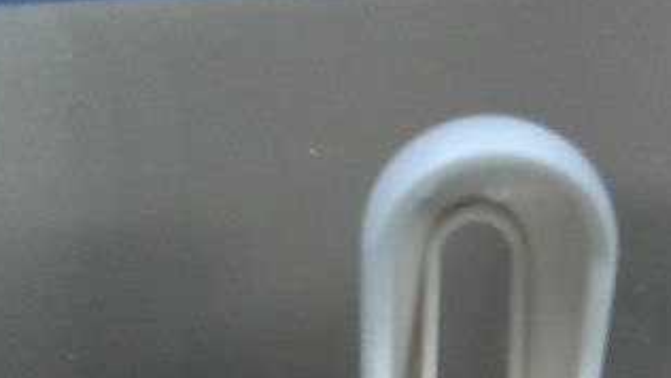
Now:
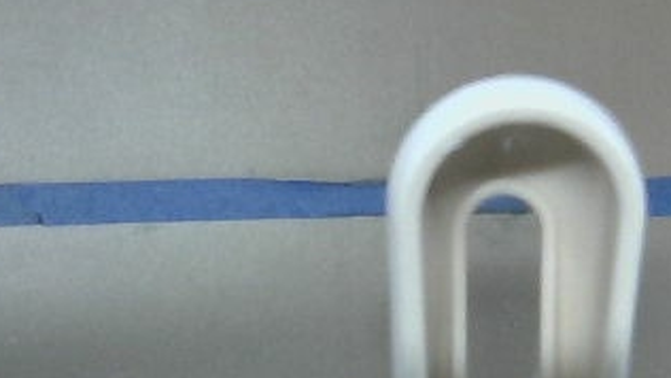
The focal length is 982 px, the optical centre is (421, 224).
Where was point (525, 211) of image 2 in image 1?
out of view
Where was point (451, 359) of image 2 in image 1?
out of view
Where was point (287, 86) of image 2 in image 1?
out of view
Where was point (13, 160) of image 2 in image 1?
out of view
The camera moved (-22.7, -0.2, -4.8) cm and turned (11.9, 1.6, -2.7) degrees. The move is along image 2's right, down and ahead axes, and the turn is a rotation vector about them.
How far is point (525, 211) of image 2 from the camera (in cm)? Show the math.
Same point in image 1: out of view, so can't triangulate
Depth by eye ≈ 24.1 cm
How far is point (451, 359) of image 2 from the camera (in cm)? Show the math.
Same point in image 1: out of view, so can't triangulate
Depth by eye ≈ 15.6 cm
